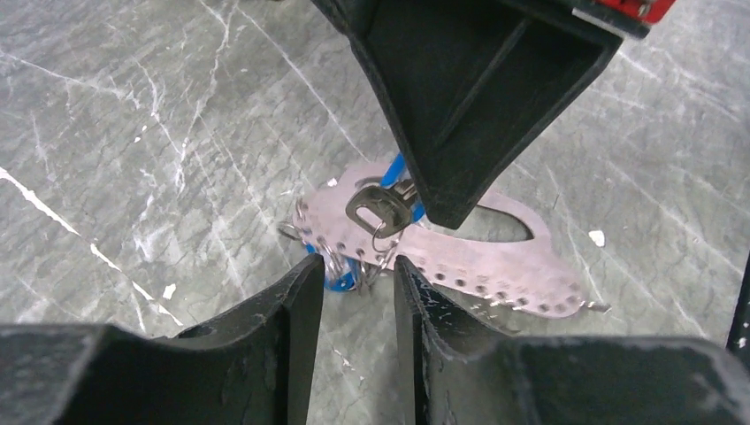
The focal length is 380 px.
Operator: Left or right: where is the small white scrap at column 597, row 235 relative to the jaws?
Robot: Right.
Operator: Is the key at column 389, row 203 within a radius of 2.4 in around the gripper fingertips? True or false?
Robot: True.
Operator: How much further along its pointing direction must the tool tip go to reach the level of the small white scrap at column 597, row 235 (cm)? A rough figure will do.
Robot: ~5 cm.
